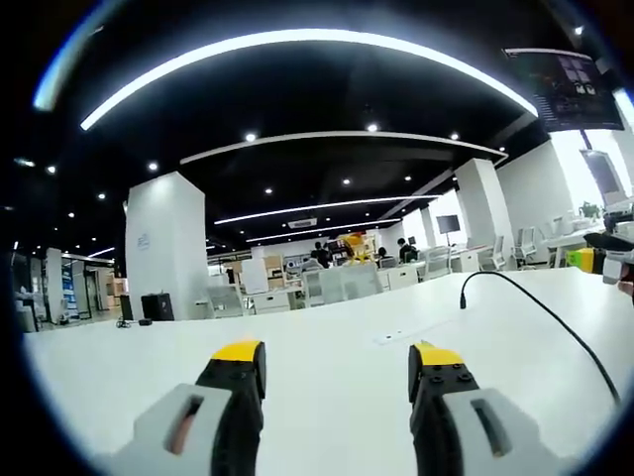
Question: Estimate depth: the small flat port strip at pixel (x=399, y=335). (in meters) Round it. Tell me briefly.
Answer: 0.4 meters from the camera.

Question: Estimate depth: point (x=472, y=117). (in meters) Round it. Tell me briefly.
Answer: 2.5 meters from the camera.

Question: Estimate depth: point (x=344, y=159). (in meters) Round it. Tell me briefly.
Answer: 3.7 meters from the camera.

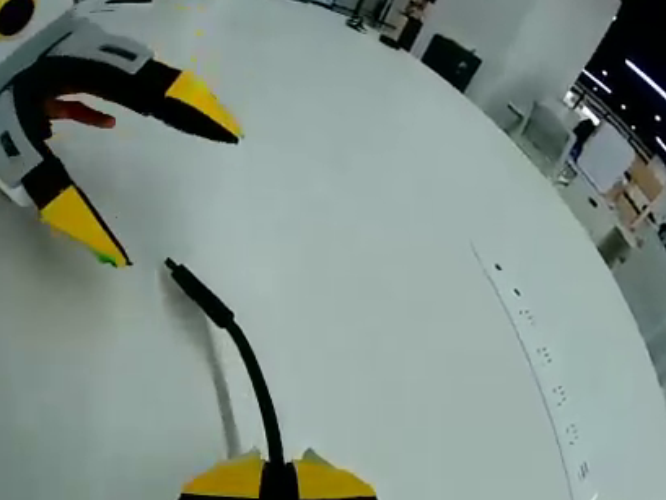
Question: Estimate depth: the white table at pixel (x=403, y=157). (in meters) Round it. Tell me briefly.
Answer: 0.4 meters from the camera.

Question: Estimate depth: point (x=87, y=144). (in meters) Round it. Tell me briefly.
Answer: 0.2 meters from the camera.

Question: Estimate depth: the long port strip at pixel (x=549, y=368). (in meters) Round it. Tell me briefly.
Answer: 0.3 meters from the camera.

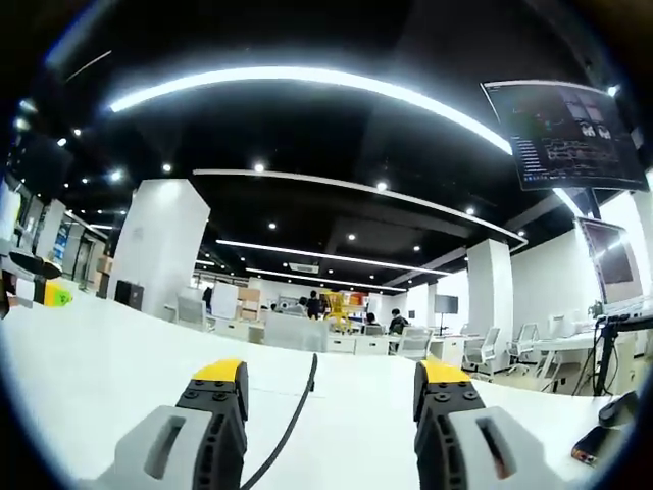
Question: Estimate depth: point (x=338, y=78). (in meters) Round it. Tell me briefly.
Answer: 1.2 meters from the camera.

Question: Estimate depth: point (x=325, y=94). (in meters) Round it. Tell me briefly.
Answer: 1.8 meters from the camera.

Question: Estimate depth: point (x=419, y=153). (in meters) Round it. Tell me briefly.
Answer: 2.4 meters from the camera.

